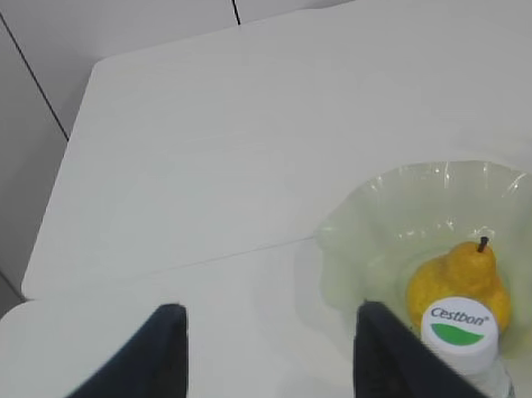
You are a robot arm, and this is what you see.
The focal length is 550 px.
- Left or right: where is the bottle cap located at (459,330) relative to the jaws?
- Right
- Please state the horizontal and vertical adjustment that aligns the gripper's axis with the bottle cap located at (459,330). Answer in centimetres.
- Right: 8.5 cm; down: 6.9 cm
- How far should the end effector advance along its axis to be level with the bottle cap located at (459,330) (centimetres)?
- 10.6 cm
